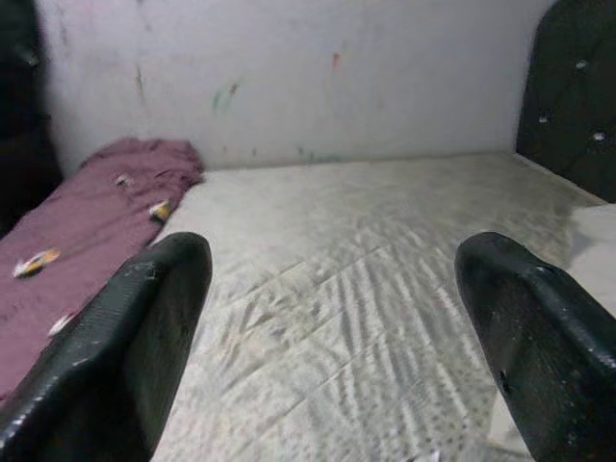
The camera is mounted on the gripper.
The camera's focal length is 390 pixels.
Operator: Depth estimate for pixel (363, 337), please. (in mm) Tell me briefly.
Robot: About 672 millimetres from the camera.
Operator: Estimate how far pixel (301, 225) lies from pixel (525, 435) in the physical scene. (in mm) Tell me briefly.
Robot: Just about 992 millimetres.
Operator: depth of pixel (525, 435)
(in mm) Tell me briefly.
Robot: Somewhere near 75 millimetres.
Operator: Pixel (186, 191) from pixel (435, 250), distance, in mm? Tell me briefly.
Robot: 853 millimetres
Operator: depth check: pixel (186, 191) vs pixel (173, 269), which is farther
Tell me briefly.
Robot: My answer is pixel (186, 191).
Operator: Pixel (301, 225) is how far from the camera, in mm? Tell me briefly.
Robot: Its depth is about 1063 millimetres.
